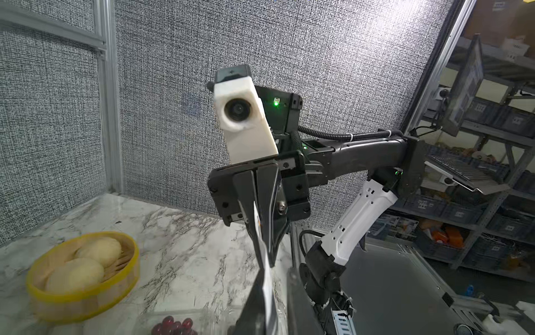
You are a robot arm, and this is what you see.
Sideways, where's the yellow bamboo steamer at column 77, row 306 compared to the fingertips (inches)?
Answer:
13.5 inches to the left.
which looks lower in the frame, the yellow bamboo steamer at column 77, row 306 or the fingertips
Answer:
The yellow bamboo steamer at column 77, row 306.
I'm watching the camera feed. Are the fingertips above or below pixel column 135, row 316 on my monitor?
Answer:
Above.
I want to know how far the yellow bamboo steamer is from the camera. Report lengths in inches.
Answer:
12.7 inches.
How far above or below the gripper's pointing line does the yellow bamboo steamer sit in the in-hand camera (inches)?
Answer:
10.0 inches down.
